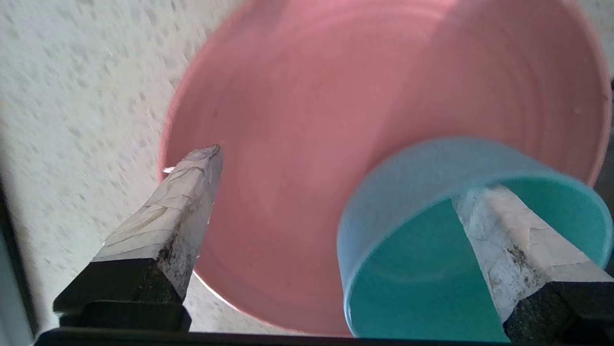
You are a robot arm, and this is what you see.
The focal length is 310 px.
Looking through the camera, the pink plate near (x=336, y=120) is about 14.9 cm away.
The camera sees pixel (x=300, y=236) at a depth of 17.7 cm.
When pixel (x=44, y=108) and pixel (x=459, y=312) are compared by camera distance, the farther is pixel (x=459, y=312).
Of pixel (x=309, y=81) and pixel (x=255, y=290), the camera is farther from pixel (x=255, y=290).
